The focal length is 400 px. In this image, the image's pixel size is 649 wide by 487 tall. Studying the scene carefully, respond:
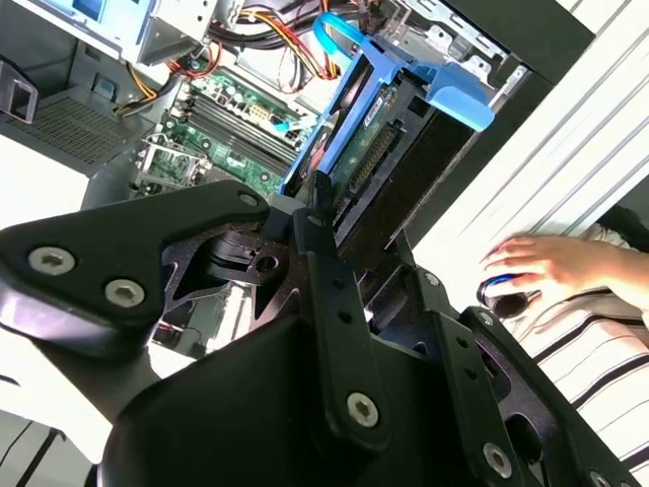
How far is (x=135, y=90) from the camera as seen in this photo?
42.9 cm

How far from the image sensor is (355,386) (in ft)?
0.226

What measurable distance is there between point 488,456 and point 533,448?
0.033 m

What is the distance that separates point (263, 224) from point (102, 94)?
1.358 ft

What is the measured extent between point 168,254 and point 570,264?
536mm

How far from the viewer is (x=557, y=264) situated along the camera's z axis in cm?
49.2

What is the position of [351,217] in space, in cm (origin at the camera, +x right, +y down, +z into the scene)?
(1.0, -0.8, 14.0)

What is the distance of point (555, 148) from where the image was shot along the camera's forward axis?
46.8cm

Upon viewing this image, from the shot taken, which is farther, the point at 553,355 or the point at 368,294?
the point at 553,355

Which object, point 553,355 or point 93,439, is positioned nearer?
point 93,439

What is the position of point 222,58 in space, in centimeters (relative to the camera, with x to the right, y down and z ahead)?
(-10.3, -18.7, 40.7)

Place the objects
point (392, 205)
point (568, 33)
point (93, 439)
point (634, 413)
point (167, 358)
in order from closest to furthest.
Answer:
point (93, 439), point (392, 205), point (568, 33), point (167, 358), point (634, 413)

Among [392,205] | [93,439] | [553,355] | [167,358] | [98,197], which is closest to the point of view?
[93,439]

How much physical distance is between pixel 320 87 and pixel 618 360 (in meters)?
0.644

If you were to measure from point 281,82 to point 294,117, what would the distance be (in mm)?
38

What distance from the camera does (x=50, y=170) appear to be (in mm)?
321

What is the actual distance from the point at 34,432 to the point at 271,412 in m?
1.565

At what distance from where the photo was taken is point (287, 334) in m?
0.081

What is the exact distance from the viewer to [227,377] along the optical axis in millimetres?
67

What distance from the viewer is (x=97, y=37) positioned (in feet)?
0.862

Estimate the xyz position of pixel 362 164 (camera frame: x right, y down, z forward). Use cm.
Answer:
(1.4, -2.6, 13.9)

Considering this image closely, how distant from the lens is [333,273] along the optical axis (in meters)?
0.095

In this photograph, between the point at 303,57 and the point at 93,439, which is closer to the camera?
the point at 93,439
